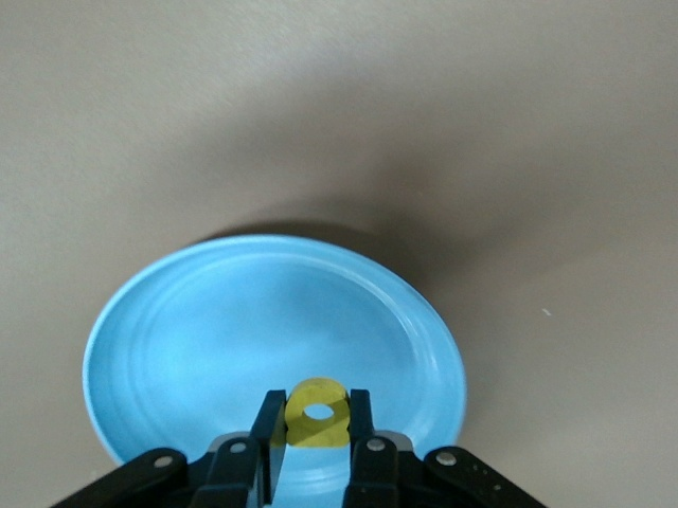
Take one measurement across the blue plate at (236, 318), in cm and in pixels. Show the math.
Actual size: about 17.5 cm
Opposite edges: (86, 351), (453, 342)
Size in the image = sqrt((453 - 86)^2 + (351 - 342)^2) = 367 px
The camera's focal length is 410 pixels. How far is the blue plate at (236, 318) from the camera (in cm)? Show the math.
Depth = focal length * actual size / size in the image = 410 * 17.5 / 367 = 19.6 cm
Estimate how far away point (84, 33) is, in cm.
16.7
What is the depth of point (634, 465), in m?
0.27
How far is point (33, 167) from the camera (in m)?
0.19
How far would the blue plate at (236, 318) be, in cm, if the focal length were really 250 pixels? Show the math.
Depth = focal length * actual size / size in the image = 250 * 17.5 / 367 = 11.9 cm
